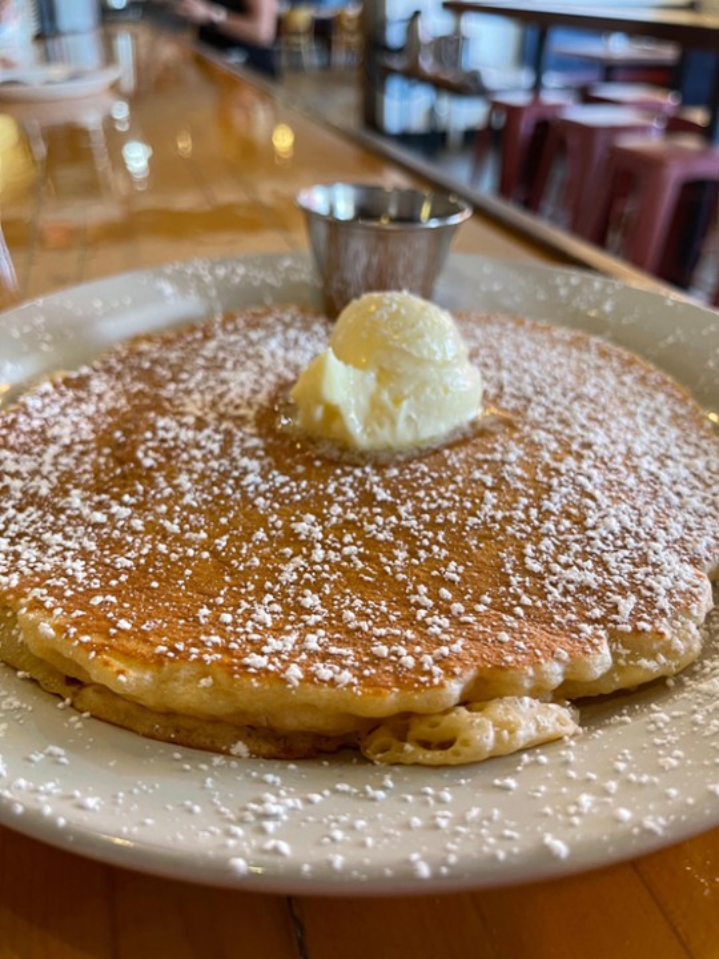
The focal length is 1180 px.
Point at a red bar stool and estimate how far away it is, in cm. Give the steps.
Position in the image: (650, 192)
Endpoints: (613, 251), (687, 133)
Size in pixels = √((687 − 613)² + (251 − 133)²) = 139 px
True size ≈ 40.0 cm
Distance from the camera = focal length × true size / size in pixels = 1180 × 40.0 / 139 = 339.6 cm
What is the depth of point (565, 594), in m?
1.451
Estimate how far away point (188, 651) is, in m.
1.388
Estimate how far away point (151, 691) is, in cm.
136.7
